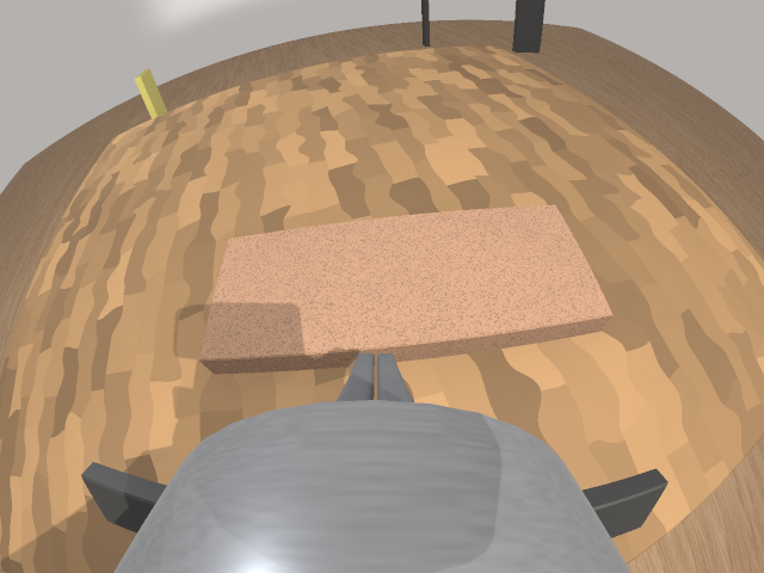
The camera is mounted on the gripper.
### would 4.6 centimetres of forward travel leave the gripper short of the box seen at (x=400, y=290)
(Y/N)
Y

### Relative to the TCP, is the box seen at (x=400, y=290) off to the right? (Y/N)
Y

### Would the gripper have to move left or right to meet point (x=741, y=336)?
From what I can see, right.

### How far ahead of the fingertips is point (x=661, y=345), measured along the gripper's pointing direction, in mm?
Roughly 36 millimetres.

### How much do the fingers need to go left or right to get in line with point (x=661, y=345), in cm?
Probably 18.5 centimetres right.

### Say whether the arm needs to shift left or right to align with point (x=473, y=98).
For point (x=473, y=98), it's right.

